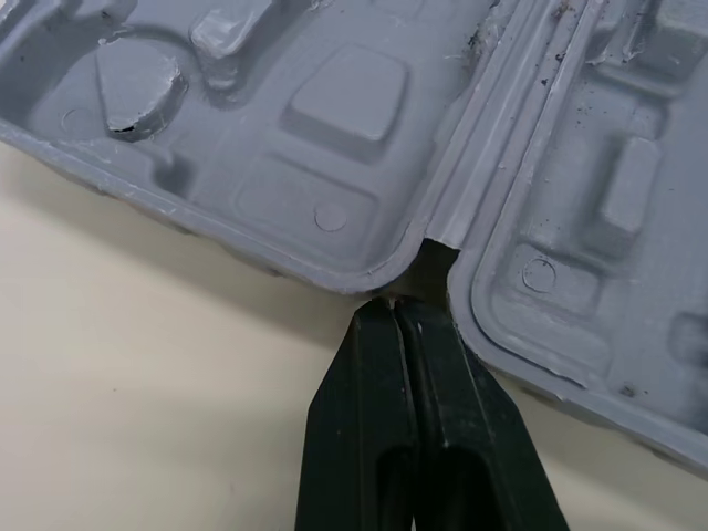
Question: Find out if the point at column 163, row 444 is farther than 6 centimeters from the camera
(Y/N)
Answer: Y

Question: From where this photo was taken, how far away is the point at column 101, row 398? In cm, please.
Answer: It's about 10.3 centimeters away.

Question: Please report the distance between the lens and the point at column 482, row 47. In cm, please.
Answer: It's 10.5 centimeters away.

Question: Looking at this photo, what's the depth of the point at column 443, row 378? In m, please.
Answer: 0.068 meters.

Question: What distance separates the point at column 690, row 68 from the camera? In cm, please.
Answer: 11.2 centimeters.

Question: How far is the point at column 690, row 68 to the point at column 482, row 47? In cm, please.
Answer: It comes to 5.6 centimeters.

